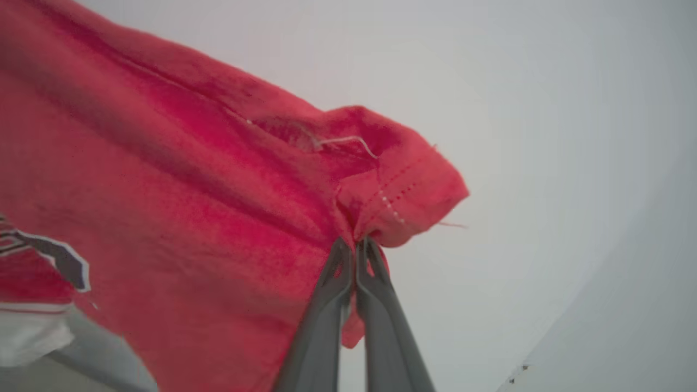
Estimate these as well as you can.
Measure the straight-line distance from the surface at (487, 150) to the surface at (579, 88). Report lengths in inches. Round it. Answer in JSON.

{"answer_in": 4}

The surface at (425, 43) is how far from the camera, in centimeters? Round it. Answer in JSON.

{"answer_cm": 26}

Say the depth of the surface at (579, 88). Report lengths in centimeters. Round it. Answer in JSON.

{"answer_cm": 27}

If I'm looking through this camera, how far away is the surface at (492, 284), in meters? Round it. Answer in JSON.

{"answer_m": 0.34}

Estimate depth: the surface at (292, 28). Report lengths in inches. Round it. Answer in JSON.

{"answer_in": 10}

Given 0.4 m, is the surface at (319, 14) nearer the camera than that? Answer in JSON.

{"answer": true}

